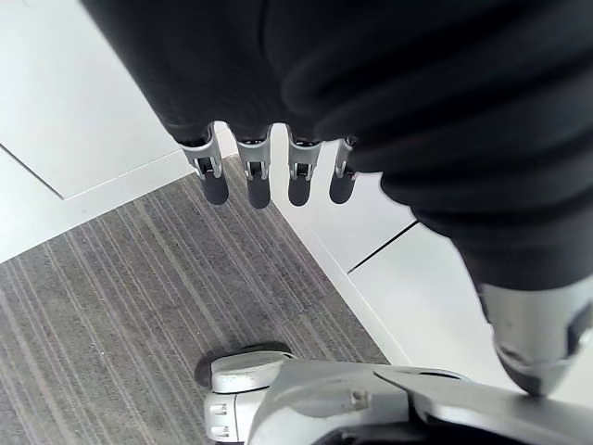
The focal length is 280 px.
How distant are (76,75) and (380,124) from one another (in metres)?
0.412

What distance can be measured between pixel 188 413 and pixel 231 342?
13.8cm

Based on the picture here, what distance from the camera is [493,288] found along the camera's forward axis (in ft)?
0.224

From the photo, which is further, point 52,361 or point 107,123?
point 52,361

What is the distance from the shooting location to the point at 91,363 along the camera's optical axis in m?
0.506

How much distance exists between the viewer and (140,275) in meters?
0.562

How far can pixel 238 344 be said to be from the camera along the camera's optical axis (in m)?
0.557

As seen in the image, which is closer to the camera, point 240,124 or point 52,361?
point 240,124

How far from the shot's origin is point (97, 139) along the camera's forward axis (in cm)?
41.7

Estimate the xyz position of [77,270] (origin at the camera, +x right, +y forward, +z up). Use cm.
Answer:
(-44.4, 54.3, -7.8)

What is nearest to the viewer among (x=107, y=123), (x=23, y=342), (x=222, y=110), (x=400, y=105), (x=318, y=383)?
(x=400, y=105)

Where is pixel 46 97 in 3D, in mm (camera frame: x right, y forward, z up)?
(-300, 321, 153)

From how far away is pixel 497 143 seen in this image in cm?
5.2

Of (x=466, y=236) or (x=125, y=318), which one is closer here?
(x=466, y=236)

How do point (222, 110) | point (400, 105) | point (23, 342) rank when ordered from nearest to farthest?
point (400, 105) < point (222, 110) < point (23, 342)

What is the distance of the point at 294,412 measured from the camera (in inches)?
4.15

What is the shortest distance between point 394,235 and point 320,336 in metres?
0.334

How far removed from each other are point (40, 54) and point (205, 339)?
0.484 m

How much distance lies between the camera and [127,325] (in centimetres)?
53.3

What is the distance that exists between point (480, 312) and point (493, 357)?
6.4cm

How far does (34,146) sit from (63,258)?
0.888 ft

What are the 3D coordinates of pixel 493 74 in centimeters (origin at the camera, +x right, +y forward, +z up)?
(3.2, 4.7, 2.6)

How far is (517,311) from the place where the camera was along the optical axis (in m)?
0.070
